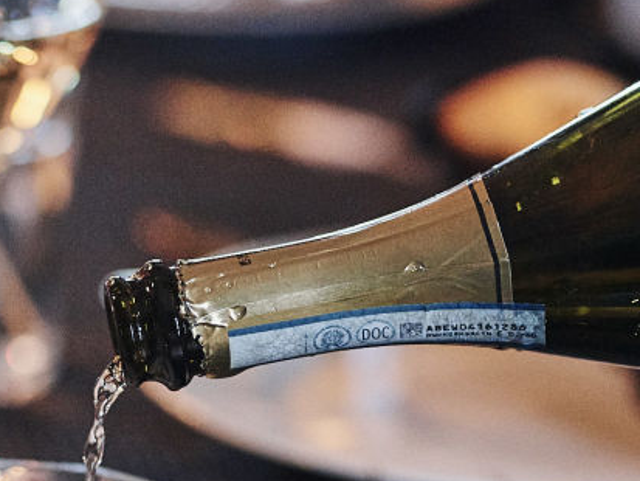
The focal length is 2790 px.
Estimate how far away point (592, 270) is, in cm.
65.2
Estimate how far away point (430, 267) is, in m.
0.621
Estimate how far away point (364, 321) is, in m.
0.611
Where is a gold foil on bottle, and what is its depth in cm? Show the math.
Position in the image: (352, 273)
Edge pixels: (189, 309), (504, 239)
Size in pixels = sqrt((504 - 189)^2 + (309 - 239)^2) = 323 px
Real size ≈ 7.1 cm
Distance = focal length * real size / size in pixels = 2790 * 7.1 / 323 = 61.3 cm
